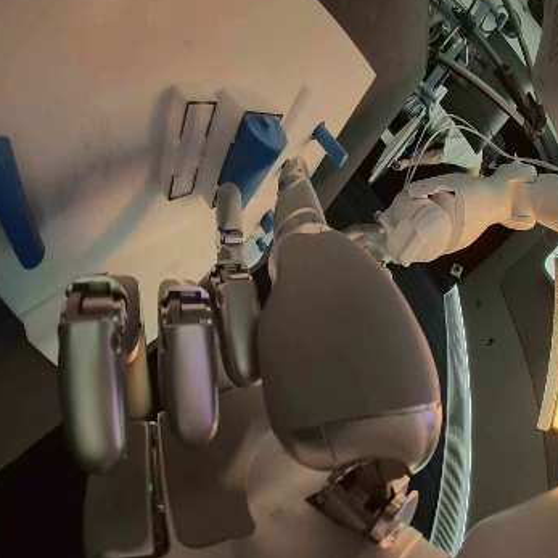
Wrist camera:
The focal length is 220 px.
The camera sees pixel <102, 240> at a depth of eleven centimetres.
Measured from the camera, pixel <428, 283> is two hundred forty-five centimetres away.
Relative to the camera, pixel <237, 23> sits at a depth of seven centimetres.
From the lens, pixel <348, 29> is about thirteen centimetres away.
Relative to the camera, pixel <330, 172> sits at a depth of forty-four centimetres.
